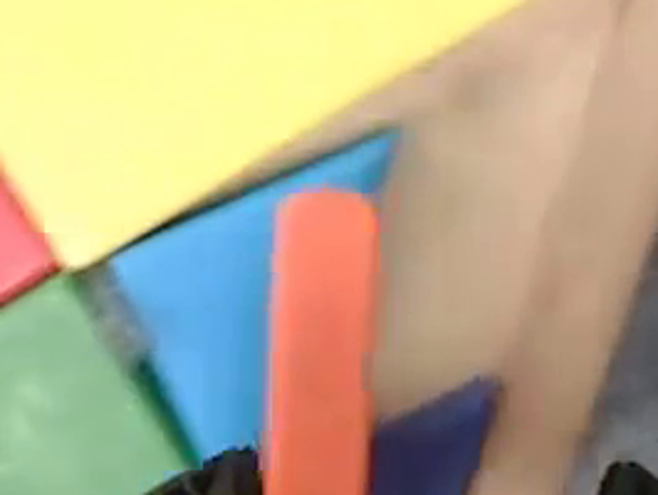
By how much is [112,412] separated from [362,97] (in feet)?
0.153

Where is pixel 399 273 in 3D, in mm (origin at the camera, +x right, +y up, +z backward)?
(8, -3, -129)

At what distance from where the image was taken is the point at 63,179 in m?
0.126

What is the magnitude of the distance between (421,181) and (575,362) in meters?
0.027

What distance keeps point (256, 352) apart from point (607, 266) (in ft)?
0.136

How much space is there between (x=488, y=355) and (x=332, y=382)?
2.4 centimetres

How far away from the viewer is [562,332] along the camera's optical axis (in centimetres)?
12.6

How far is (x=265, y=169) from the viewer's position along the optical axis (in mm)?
127

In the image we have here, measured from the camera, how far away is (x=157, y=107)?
0.124 metres

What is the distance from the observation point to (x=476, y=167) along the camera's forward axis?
4.94 inches

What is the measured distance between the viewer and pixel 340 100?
0.124 meters

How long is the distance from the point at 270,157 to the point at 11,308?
0.035m

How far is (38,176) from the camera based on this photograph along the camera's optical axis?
0.415 ft

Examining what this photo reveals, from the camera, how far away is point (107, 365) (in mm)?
130

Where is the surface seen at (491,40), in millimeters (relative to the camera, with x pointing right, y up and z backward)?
(18, 22, -123)

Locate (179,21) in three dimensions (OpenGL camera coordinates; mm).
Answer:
(-16, 24, -122)

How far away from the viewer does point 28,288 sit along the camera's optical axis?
130 mm

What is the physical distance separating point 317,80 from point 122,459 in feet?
0.164
